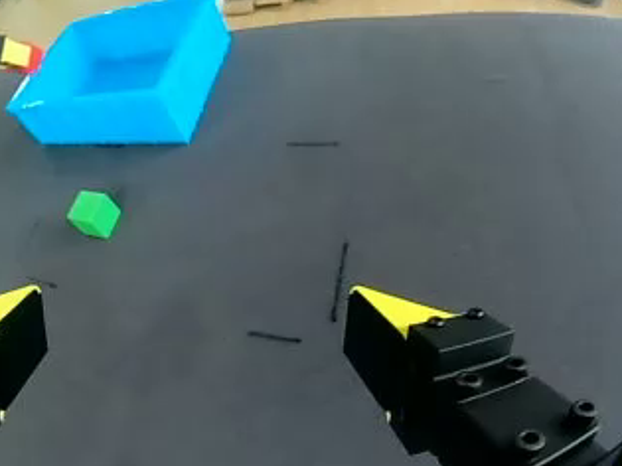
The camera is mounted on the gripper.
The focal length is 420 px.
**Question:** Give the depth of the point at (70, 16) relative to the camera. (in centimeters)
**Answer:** The point at (70, 16) sits about 223.6 centimeters away.

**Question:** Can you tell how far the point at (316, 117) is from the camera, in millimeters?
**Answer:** It's roughly 365 millimeters from the lens.

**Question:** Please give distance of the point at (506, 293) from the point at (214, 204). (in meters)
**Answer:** Somewhere around 0.237 meters.

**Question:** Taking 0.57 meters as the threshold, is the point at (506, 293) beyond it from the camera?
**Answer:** nope

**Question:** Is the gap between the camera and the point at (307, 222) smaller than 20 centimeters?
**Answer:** nope

